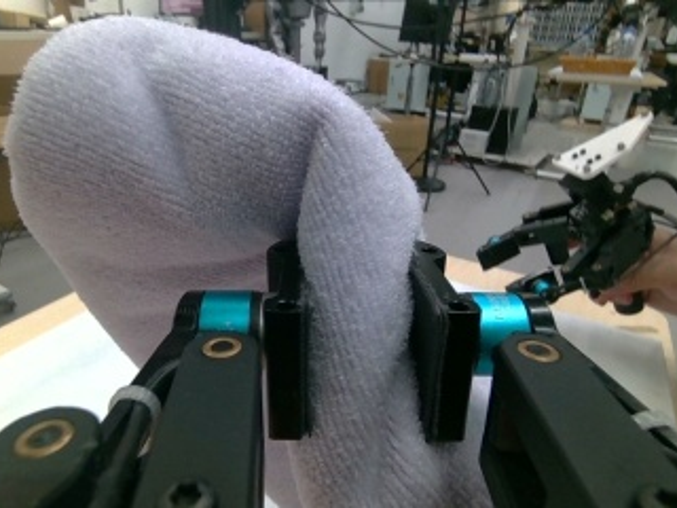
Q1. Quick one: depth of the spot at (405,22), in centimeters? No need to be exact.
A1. 343

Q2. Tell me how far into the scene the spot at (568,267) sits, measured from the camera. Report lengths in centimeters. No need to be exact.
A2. 39

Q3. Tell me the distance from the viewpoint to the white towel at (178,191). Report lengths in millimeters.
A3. 103

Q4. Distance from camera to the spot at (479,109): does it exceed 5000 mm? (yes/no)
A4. no

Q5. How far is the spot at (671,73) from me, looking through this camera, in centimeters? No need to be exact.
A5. 438

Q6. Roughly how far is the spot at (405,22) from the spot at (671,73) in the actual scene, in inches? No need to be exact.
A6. 107

